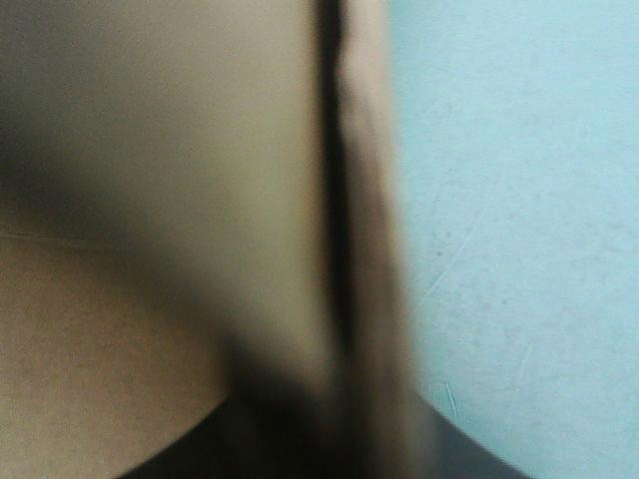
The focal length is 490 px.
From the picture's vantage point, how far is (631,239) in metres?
0.187

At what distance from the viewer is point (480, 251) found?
192 mm

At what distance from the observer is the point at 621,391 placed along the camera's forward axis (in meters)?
0.174

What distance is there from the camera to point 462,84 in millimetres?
213

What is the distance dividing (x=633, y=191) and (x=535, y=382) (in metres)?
0.083

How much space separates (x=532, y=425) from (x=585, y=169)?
99mm

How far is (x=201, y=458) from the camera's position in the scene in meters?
0.063

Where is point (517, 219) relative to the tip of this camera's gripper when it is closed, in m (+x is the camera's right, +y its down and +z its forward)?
(0.076, -0.031, 0.071)

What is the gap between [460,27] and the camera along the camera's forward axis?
0.221 metres

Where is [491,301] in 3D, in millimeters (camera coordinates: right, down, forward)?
(65, 32, 186)

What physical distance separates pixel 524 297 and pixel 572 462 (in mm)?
57

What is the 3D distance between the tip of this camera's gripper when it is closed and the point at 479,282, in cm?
9.0

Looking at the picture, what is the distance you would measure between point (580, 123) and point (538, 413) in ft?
0.374

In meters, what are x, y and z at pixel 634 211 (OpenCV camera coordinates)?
(0.121, -0.002, 0.190)

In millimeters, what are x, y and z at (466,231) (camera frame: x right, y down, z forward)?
(58, 6, 195)

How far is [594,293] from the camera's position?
183 millimetres

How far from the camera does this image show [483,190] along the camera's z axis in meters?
0.199

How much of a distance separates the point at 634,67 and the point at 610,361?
4.75 inches

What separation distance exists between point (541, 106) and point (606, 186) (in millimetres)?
41

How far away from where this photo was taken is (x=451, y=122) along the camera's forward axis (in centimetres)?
20.8

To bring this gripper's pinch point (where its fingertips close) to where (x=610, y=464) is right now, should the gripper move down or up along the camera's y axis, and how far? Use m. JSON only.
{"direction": "down", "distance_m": 0.052}
